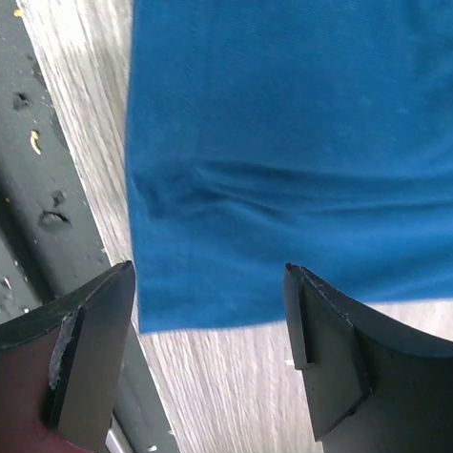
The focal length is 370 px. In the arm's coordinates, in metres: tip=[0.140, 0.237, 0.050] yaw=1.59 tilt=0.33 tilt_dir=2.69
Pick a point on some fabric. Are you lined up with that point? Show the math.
Fabric: at (337, 138)
Where the gripper would land: (201, 231)
Error right in the picture ≈ 0.056 m
Error up in the picture ≈ 0.045 m
Picture right, in the arm's axes = (cos(yaw), sin(yaw)) = (cos(1.59), sin(1.59)) = (-0.019, 1.000)
Picture up, in the arm's axes = (-sin(yaw), cos(yaw)) = (-1.000, -0.019)
Move = error right × picture right + error up × picture up = 0.056 × (-0.019, 1.000) + 0.045 × (-1.000, -0.019) = (-0.046, 0.055) m
Goal = tip + move = (0.140, 0.237) + (-0.046, 0.055) = (0.094, 0.292) m
Length of the move = √((-0.046)² + 0.055²) = 0.072 m
Lined up (within 0.02 m)? 0.072 ≥ 0.02, so no
